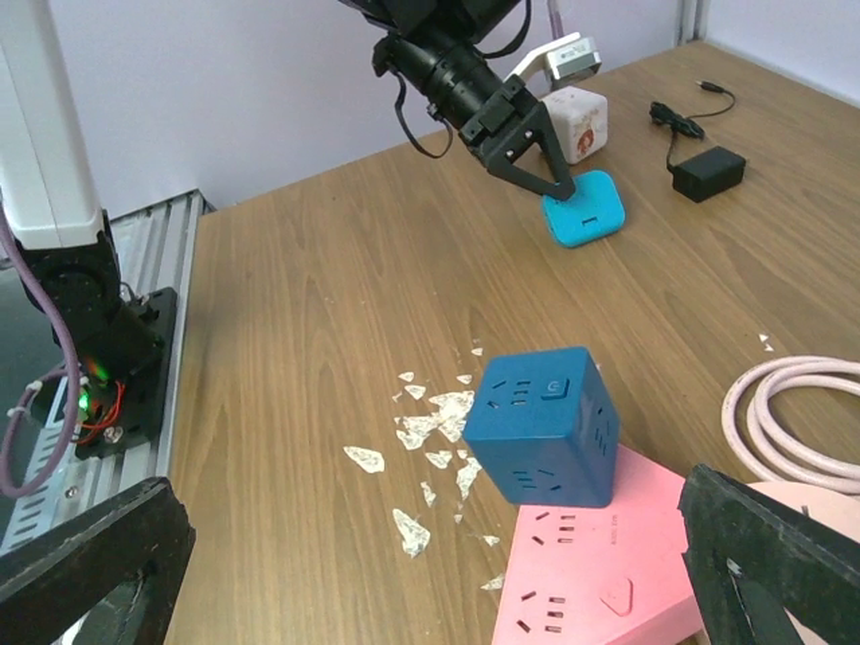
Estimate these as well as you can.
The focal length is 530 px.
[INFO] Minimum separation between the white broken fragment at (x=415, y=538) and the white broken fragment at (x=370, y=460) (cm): 3.2
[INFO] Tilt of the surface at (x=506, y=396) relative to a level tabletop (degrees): 20
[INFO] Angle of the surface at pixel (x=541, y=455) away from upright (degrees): 6
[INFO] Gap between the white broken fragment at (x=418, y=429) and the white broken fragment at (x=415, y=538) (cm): 4.4
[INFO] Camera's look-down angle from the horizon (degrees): 44
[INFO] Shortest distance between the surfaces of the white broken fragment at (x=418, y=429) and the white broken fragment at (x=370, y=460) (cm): 1.8
